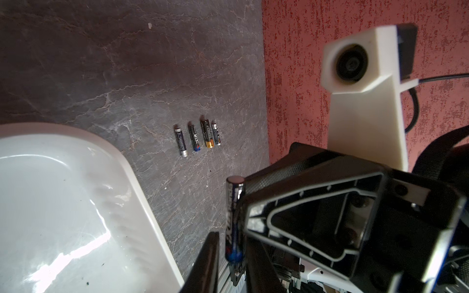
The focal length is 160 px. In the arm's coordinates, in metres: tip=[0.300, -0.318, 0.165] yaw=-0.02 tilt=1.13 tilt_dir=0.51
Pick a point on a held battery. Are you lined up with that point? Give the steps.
Held battery: pixel (233, 221)
Going straight down, the gripper lands at: (140, 210)
Offset right in the image ~ -0.011 m (as if seen from straight overhead; perspective puts the point's pixel right of the landing spot)
Offset up in the image ~ 0.015 m (as if seen from straight overhead; perspective puts the point's pixel below the landing spot)
Image right, in the arm's axes = (cos(yaw), sin(yaw)) = (cos(-0.02), sin(-0.02)) = (1.000, -0.020)
Image up, in the arm's axes = (-sin(yaw), cos(yaw)) = (0.020, 1.000)
Move = offset right * image right + offset up * image up = -0.011 * (1.000, -0.020) + 0.015 * (0.020, 1.000) = (-0.011, 0.015) m
Goal = tip + move = (0.300, -0.318) + (-0.011, 0.015) = (0.289, -0.303) m
Length of the move = sqrt((-0.011)**2 + 0.015**2) = 0.019 m
Lined up (within 0.02 m)? 0.019 < 0.02, so yes
